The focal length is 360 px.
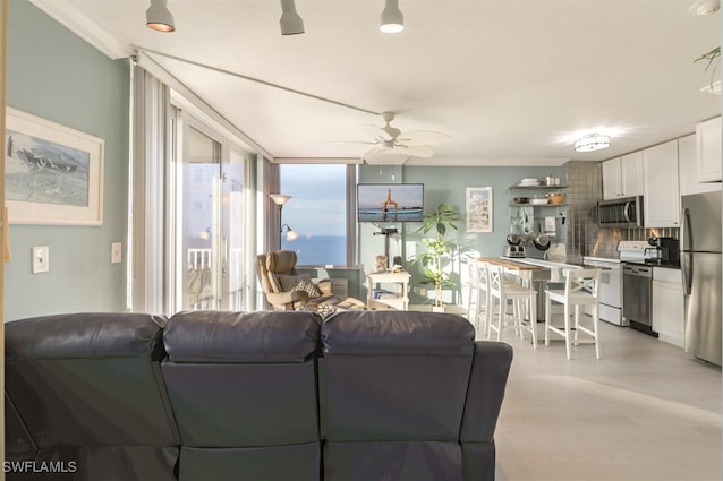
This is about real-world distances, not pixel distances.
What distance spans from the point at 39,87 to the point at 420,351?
7.38 feet

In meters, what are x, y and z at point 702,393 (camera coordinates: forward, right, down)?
(2.96, 2.76, 1.24)

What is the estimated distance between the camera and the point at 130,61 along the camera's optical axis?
246 centimetres

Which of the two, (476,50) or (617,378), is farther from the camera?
(617,378)

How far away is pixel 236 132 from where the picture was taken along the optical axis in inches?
168

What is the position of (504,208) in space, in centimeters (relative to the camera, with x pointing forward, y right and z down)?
(591, 233, -52)

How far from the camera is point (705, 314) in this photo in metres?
3.56

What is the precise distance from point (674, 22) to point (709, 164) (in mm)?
2529

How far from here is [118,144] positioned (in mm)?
2427

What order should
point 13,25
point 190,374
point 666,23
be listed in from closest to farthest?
point 190,374 → point 13,25 → point 666,23

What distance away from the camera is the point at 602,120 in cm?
387

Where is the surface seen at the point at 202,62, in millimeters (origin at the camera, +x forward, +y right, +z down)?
(2646, -1158, -1294)

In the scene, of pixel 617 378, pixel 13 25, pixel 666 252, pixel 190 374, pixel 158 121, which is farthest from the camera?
pixel 666 252

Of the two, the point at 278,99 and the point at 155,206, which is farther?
the point at 278,99

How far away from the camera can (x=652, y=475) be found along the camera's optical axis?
1934 millimetres

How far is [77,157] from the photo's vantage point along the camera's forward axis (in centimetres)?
207

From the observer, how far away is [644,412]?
8.62ft

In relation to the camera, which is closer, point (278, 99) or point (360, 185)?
point (278, 99)

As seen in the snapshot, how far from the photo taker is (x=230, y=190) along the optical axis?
183 inches

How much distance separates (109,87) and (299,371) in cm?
227

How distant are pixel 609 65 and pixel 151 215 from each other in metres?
3.45

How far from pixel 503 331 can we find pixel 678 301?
1924mm

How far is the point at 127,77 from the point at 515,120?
140 inches
